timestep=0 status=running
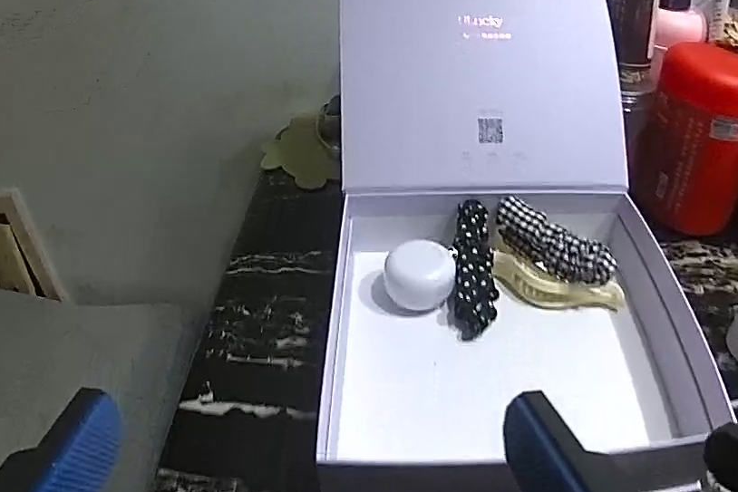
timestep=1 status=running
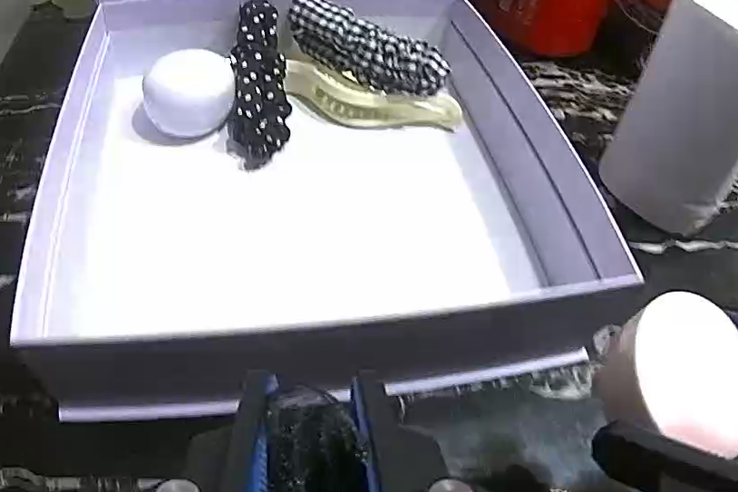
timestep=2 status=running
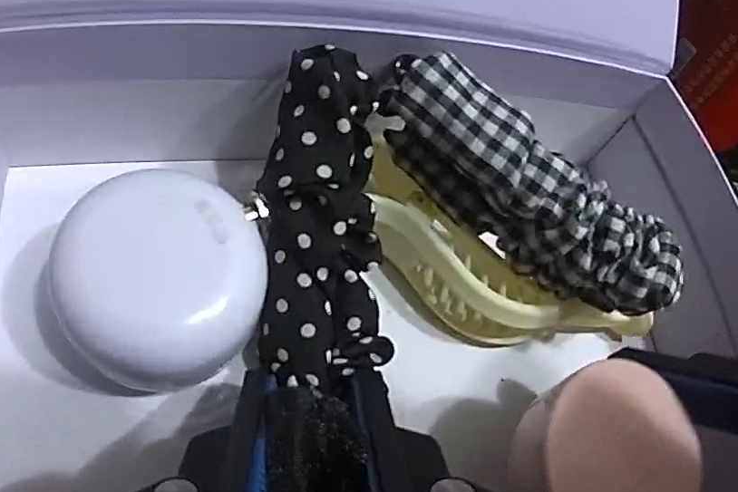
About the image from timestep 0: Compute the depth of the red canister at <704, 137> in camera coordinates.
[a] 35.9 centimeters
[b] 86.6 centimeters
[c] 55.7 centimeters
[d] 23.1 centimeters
a
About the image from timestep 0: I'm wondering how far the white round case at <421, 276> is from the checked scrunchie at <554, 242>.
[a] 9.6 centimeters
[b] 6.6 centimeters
a
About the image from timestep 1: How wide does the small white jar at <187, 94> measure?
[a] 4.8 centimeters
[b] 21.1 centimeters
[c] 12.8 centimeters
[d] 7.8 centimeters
a
